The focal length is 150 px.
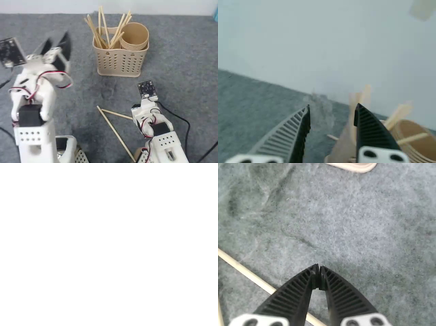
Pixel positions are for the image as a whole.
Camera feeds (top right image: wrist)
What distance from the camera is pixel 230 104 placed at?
367 millimetres

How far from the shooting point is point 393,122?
251mm

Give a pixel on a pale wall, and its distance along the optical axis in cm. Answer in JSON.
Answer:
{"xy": [320, 41], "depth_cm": 41.9}

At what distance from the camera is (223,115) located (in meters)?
0.340

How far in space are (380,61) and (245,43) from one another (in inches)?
15.19

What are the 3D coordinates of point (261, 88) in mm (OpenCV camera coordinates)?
(-185, 18, 436)

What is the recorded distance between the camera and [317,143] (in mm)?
359

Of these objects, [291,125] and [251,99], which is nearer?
[291,125]

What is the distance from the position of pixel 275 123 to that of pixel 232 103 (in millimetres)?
113

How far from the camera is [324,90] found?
0.512 m

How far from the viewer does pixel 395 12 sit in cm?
37.3

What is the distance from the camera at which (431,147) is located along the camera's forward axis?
25.1cm

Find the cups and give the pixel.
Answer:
(417, 143)

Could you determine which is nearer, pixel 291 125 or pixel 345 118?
pixel 291 125

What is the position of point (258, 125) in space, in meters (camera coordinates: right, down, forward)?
(-0.154, 0.100, 0.347)

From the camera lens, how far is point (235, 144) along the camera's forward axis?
30.1 centimetres

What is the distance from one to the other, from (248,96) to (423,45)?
48.1cm

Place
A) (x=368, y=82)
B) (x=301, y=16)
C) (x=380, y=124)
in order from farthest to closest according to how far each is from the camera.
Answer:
(x=368, y=82)
(x=301, y=16)
(x=380, y=124)

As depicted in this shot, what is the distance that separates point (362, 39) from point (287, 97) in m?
0.263
